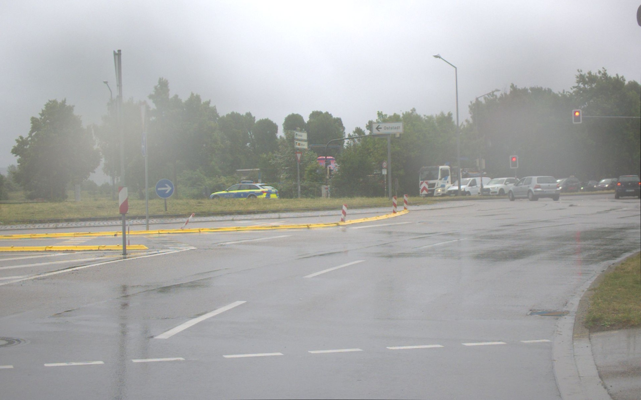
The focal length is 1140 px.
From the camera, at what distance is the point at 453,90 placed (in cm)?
4546

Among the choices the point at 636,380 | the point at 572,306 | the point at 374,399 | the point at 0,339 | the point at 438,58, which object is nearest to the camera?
the point at 374,399

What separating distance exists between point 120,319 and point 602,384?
1356 centimetres

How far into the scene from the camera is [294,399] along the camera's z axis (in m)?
7.78

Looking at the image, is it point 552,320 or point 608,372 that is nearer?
point 608,372

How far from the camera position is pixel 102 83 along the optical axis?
2072 centimetres

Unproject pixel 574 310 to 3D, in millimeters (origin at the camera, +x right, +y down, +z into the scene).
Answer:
(2877, 1278, 12870)

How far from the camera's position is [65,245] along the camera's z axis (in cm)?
2195

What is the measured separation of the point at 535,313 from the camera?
12.6 m

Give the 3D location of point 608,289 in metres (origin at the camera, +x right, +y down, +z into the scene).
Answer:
(3.42, 1.10, 13.48)

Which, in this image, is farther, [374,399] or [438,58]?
[438,58]

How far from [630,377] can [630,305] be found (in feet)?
12.0

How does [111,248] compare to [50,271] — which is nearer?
[50,271]

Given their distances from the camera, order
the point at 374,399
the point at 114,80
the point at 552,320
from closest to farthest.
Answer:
the point at 374,399 → the point at 552,320 → the point at 114,80

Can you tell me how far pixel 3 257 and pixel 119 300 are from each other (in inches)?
86.5

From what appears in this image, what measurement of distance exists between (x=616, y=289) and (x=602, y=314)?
200 cm

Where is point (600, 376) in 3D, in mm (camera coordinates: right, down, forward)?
(2153, 1368, 8728)

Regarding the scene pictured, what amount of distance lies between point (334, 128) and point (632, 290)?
3252 centimetres

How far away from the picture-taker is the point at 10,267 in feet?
59.3

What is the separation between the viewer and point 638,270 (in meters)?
15.7

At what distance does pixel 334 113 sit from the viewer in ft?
150

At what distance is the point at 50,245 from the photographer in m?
21.9

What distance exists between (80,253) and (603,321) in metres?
12.5
